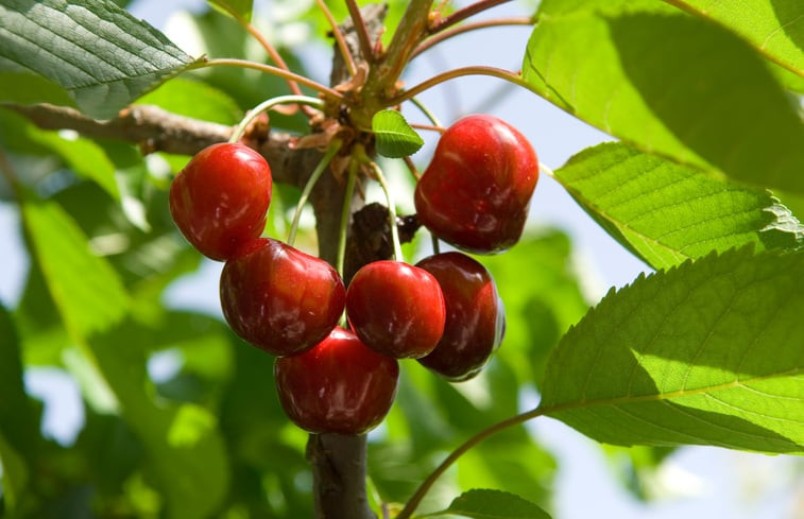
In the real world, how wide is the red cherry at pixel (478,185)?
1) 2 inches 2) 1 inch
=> 2)
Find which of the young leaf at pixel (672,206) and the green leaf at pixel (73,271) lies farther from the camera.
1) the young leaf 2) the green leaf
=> 2)
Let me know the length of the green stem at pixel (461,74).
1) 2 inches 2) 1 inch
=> 2)
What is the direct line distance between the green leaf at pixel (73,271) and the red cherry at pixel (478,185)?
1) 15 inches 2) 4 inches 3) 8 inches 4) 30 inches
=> 3)
